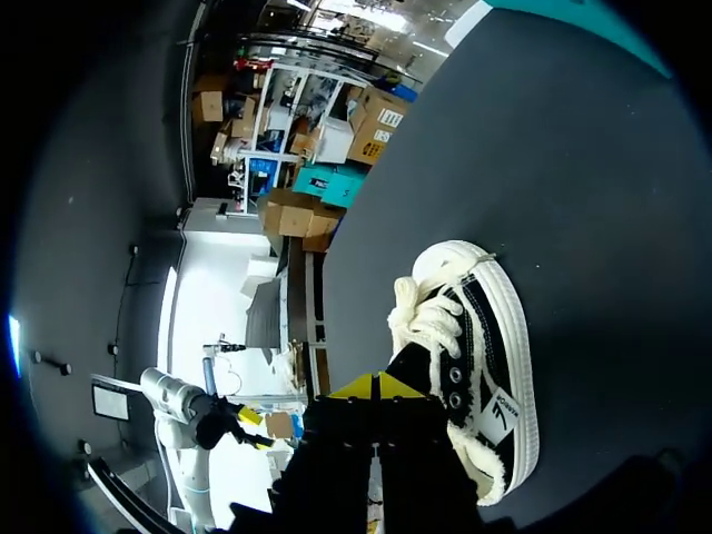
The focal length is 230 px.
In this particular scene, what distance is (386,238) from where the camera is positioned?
16.27 inches

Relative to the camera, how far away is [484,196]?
8.59 inches

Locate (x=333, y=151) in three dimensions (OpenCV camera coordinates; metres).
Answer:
(-0.249, -0.855, 1.342)

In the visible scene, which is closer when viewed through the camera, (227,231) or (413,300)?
(413,300)

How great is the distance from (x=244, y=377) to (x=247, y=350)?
13.42 inches

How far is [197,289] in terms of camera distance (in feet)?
8.172

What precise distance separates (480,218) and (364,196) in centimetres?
36.3

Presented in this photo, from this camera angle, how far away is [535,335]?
158 mm

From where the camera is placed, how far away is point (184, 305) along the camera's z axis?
7.657 ft

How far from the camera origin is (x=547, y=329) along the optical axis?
0.485 feet

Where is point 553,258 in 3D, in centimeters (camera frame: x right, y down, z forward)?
(14.8, -2.0, 14.8)

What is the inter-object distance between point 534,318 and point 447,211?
0.167m

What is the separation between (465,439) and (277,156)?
258.9 centimetres

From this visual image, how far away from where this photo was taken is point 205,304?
2502 mm

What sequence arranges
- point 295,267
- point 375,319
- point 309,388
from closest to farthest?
point 375,319 < point 309,388 < point 295,267

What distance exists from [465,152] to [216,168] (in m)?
3.269

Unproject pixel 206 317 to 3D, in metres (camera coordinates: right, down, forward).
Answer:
(-2.136, 0.448, 2.462)

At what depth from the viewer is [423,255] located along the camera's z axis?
0.758ft

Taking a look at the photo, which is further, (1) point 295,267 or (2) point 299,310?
(1) point 295,267

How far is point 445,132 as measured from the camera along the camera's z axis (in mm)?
274

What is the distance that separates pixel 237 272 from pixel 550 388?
3.380 m

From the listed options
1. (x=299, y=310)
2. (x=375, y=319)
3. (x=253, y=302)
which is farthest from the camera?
(x=253, y=302)

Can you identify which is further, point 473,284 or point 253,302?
point 253,302
